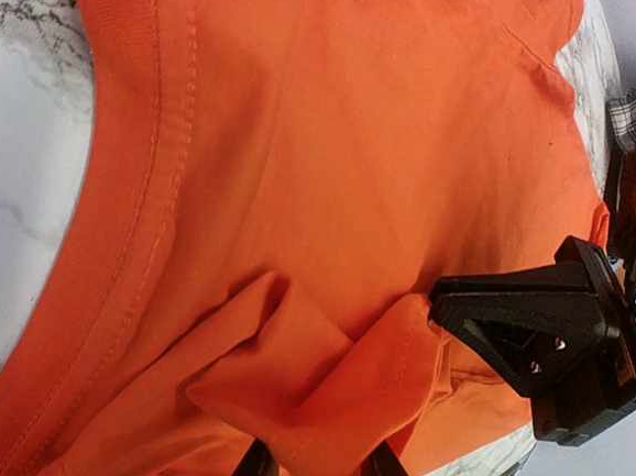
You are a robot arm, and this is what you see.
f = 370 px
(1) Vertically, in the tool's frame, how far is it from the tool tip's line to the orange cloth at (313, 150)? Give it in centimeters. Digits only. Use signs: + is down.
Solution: -6.9
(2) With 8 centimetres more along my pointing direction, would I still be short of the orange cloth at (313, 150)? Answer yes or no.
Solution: No
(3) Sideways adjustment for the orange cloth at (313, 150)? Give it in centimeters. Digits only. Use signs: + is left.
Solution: +0.2
